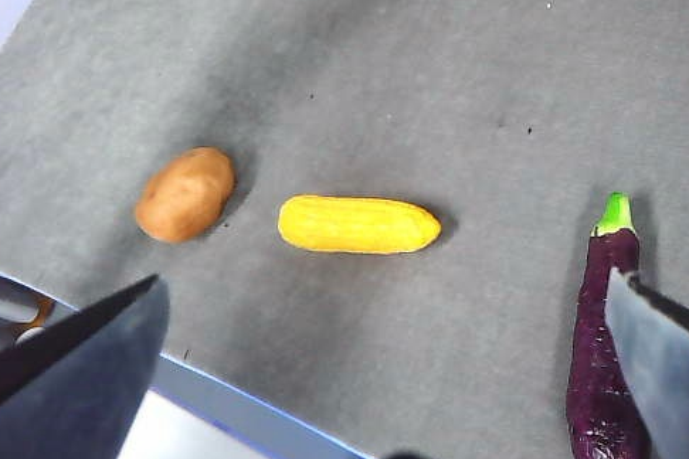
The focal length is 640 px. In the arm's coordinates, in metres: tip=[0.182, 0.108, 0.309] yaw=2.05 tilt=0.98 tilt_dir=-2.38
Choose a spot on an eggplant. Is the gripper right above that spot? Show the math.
Eggplant: pixel (610, 441)
Going straight down, the gripper lands at: (579, 456)
Error right in the picture ≈ 0.017 m
Error up in the picture ≈ 0.006 m
Picture right, in the arm's axes = (cos(yaw), sin(yaw)) = (cos(2.05), sin(2.05)) = (-0.461, 0.887)
Picture up, in the arm's axes = (-sin(yaw), cos(yaw)) = (-0.887, -0.461)
Move = error right × picture right + error up × picture up = 0.017 × (-0.461, 0.887) + 0.006 × (-0.887, -0.461) = (-0.013, 0.012) m
New position = tip + move = (0.182, 0.108) + (-0.013, 0.012) = (0.169, 0.120) m
Length of the move = √((-0.013)² + 0.012²) = 0.018 m
Lined up (within 0.02 m)? 0.018 < 0.02, so yes
